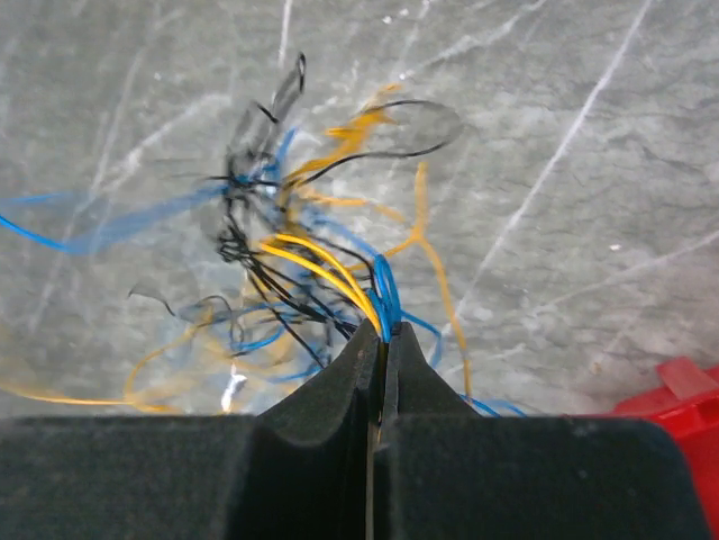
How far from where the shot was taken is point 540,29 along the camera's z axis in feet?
0.798

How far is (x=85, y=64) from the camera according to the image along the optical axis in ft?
1.261

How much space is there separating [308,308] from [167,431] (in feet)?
0.881

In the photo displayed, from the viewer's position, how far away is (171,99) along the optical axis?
0.348 metres

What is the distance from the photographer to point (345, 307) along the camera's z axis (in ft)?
0.954

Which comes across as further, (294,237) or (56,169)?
(56,169)

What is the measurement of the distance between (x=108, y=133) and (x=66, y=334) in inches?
6.13

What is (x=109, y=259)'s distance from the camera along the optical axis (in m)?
0.373

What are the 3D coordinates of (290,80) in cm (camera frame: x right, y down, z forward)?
(-4.2, -11.8, 30.7)

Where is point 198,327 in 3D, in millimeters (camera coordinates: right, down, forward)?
(-107, 39, 337)

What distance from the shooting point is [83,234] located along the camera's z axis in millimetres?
385

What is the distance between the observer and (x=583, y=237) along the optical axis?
9.21 inches

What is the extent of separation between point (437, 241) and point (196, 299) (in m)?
0.172

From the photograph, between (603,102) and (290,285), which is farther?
(290,285)

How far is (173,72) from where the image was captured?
0.348m

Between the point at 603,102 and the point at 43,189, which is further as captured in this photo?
the point at 43,189

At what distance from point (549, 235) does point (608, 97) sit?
74 millimetres

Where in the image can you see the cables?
[291, 259]
